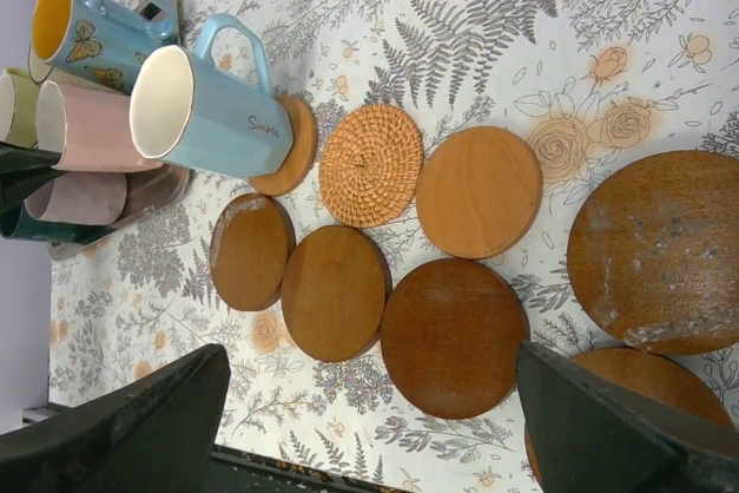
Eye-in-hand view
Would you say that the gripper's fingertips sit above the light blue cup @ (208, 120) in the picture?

No.

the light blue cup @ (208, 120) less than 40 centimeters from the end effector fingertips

Yes

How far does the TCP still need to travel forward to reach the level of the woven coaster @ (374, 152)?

0.252 meters.

